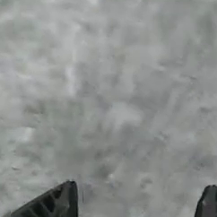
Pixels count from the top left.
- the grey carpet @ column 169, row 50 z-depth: 154 millimetres
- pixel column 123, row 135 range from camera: 148 millimetres
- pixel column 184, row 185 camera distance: 152 millimetres
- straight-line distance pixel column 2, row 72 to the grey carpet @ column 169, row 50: 61 millimetres
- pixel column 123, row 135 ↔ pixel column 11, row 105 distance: 41 millimetres
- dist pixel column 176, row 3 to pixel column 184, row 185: 68 millimetres
